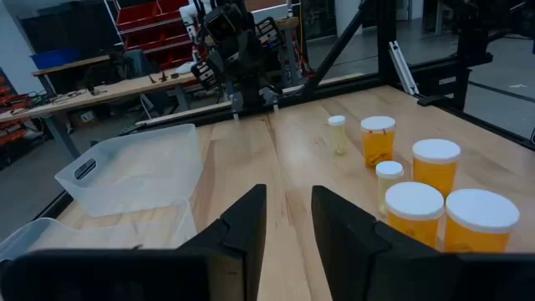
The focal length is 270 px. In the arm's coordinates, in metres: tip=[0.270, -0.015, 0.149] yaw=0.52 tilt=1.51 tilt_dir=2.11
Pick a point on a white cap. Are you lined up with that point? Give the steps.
White cap: pixel (480, 209)
Going straight down, the gripper lands: below the picture
Gap right in the picture: about 0.139 m
Gap up in the picture: about 0.083 m
Picture right, in the arm's axes = (cos(yaw), sin(yaw)) = (cos(0.52), sin(0.52)) = (0.868, 0.497)
Picture up, in the arm's axes = (-sin(yaw), cos(yaw)) = (-0.497, 0.868)
Move = gap right * picture right + gap up * picture up = 0.139 * (0.868, 0.497) + 0.083 * (-0.497, 0.868) = (0.079, 0.141) m
Goal = tip + move = (0.270, -0.015) + (0.079, 0.141) = (0.349, 0.126) m
Length of the move = sqrt(0.079^2 + 0.141^2) = 0.162 m
Lined up (within 0.02 m)? 0.162 >= 0.02, so no
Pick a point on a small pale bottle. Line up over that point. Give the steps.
Small pale bottle: pixel (337, 120)
Going straight down, the gripper lands: below the picture
Gap right in the picture: about 0.081 m
Gap up in the picture: about 0.323 m
Picture right, in the arm's axes = (cos(yaw), sin(yaw)) = (cos(0.52), sin(0.52)) = (0.868, 0.497)
Picture up, in the arm's axes = (-sin(yaw), cos(yaw)) = (-0.497, 0.868)
Move = gap right * picture right + gap up * picture up = 0.081 * (0.868, 0.497) + 0.323 * (-0.497, 0.868) = (-0.090, 0.321) m
Goal = tip + move = (0.270, -0.015) + (-0.090, 0.321) = (0.180, 0.306) m
Length of the move = sqrt((-0.090)^2 + 0.321^2) = 0.333 m
Lined up before the move (within 0.02 m)? 0.333 >= 0.02, so no
